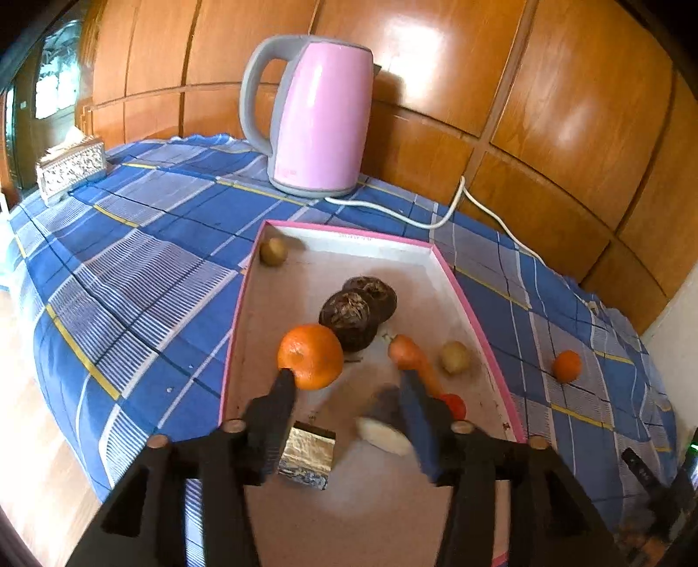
depth offset the spot at pixel (439, 287) relative to the spot at pixel (230, 443) - 20.3cm
camera-to-spot at pixel (248, 440) distance - 6.9cm
d(the spot at pixel (306, 431), the spot at pixel (248, 440)) - 5.9cm
